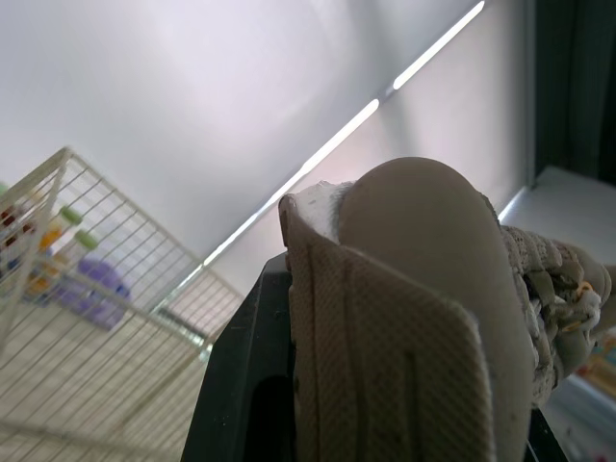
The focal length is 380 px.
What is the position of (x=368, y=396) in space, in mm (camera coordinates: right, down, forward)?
(10, 28, 63)

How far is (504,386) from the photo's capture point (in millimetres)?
66

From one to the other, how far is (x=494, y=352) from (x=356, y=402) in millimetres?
26

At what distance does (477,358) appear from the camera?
6.0 centimetres

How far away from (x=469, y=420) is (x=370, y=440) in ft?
0.053

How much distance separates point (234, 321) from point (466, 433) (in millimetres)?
44

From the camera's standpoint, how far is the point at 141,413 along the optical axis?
437 mm

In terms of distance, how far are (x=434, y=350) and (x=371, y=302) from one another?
0.042ft

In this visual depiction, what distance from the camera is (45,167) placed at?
0.277m

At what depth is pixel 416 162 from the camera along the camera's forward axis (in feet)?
0.258

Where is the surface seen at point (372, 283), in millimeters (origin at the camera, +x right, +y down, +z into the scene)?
(11, 10, 67)

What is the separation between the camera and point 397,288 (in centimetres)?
6.5

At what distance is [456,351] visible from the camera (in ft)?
0.198

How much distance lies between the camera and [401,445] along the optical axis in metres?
0.060

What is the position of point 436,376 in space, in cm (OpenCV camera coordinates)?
(2.0, 2.4, 6.0)

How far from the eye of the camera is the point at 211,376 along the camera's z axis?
0.228ft
